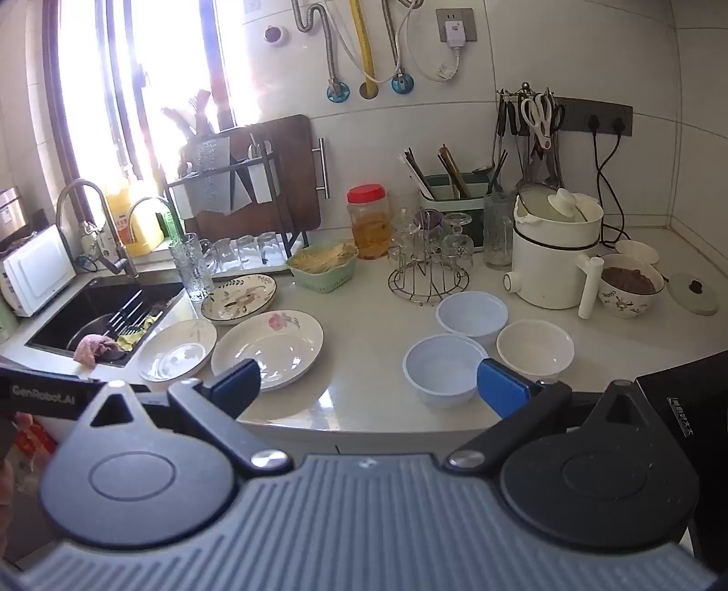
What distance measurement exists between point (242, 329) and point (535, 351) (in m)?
0.512

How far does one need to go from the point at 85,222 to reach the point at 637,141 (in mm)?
2051

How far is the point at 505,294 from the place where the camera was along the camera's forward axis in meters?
0.629

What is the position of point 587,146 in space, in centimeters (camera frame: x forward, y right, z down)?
(70.5, 57.7, -35.4)

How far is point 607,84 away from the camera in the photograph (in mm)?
608

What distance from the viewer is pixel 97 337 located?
24.32 inches

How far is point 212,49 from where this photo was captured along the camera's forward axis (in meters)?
0.680

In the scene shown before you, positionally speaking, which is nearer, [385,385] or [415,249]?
[385,385]

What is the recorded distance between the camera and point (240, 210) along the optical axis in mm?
826

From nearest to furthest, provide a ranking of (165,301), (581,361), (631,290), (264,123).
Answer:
(581,361)
(631,290)
(264,123)
(165,301)

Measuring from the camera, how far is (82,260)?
1.092 m

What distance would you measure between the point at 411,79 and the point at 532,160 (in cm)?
33.5

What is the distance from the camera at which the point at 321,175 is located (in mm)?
802

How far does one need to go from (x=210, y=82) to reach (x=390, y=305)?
77.2cm

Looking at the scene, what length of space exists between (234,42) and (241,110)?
7.86 inches

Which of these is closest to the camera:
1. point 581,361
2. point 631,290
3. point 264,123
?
point 581,361

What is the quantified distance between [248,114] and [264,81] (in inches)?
3.88

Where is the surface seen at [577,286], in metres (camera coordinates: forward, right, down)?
(0.525, 0.374, 0.012)

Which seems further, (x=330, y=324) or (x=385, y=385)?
(x=330, y=324)

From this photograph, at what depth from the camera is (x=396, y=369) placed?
0.508 m

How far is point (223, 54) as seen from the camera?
68.8 centimetres

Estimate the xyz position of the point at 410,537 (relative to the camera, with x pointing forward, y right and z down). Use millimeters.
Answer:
(37, 6, 37)
